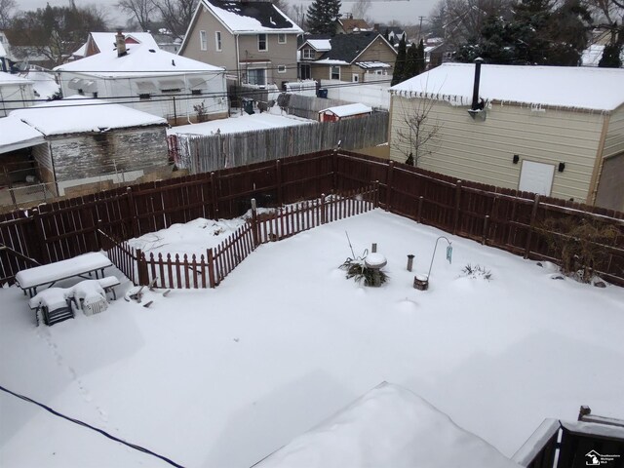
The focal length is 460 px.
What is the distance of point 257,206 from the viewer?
14.5 meters

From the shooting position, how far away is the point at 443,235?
41.0ft

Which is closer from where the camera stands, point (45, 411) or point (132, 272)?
point (45, 411)

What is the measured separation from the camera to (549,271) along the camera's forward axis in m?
10.4

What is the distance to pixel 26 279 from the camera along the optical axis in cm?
889

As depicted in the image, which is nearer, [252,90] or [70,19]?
[252,90]

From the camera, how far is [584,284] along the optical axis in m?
9.76

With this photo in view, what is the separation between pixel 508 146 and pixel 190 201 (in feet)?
31.9

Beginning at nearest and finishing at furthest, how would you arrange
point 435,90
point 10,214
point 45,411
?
point 45,411
point 10,214
point 435,90

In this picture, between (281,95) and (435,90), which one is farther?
(281,95)

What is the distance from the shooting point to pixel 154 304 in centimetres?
909

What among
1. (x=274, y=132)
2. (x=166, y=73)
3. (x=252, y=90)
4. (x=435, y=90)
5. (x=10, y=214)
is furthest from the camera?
(x=252, y=90)

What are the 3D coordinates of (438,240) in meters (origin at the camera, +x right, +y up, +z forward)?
(3.34, -0.17, 12.13)

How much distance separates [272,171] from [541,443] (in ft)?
37.7

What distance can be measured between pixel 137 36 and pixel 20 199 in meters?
26.6

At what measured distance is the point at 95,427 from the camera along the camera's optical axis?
6.12m

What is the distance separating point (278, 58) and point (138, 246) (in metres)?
30.8

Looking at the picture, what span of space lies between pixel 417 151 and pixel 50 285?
41.2 ft

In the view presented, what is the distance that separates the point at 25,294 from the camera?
9344mm

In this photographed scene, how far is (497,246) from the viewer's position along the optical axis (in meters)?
11.6

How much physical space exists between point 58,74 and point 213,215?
82.1ft

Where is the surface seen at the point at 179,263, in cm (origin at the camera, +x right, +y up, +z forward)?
(-269, -61, 934)

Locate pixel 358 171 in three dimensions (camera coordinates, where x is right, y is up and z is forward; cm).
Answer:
(153, 207, 1509)
